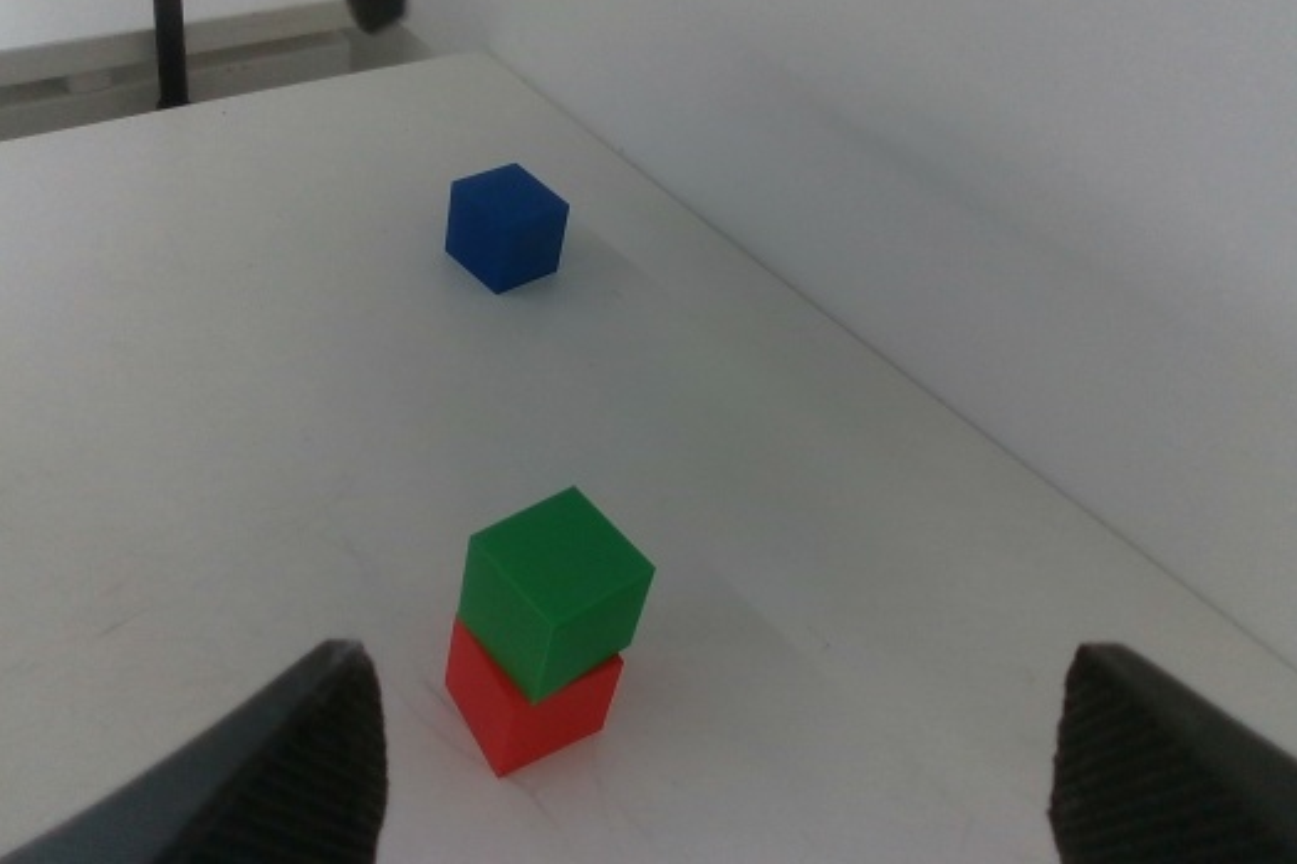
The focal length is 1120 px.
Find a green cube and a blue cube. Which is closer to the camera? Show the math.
Green cube: at (555, 568), depth ≈ 41.4 cm
Blue cube: at (506, 209), depth ≈ 65.8 cm
Depths: 41.4 < 65.8
Closer: green cube
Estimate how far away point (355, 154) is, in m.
0.73
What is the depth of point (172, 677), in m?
0.46
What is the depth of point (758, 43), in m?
0.72
